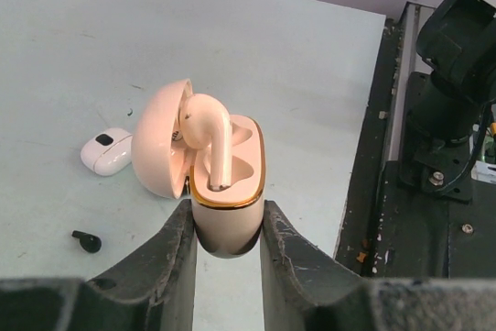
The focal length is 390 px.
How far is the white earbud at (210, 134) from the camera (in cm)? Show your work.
Physical size ≈ 2.8 cm
Edge pixels: (191, 95), (231, 175)
Apparent size = √((231 − 191)² + (175 − 95)²) = 89 px
Distance from the camera = focal length × physical size ÷ apparent size = 390 × 2.8 ÷ 89 = 12.3 cm
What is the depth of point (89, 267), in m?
0.32
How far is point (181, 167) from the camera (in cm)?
11.6
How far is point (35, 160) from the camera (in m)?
0.39
